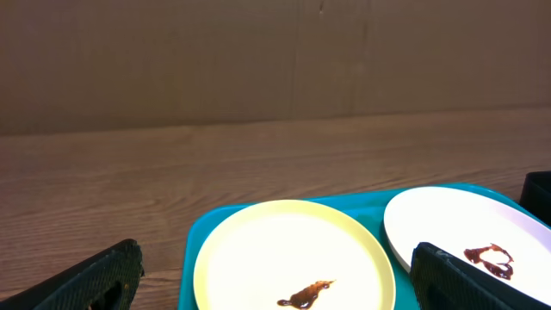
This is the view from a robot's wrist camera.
Find the distance between the surface at x=43, y=54 and the camera. In cm, please. Roughly is fine. -> 51
Compute the depth of the surface at x=398, y=138 in camera coordinates. In cm, please. Roughly is fine. -> 56
For the surface at x=252, y=221 and the surface at x=207, y=266, whose distance to the camera is larger? -> surface at x=252, y=221
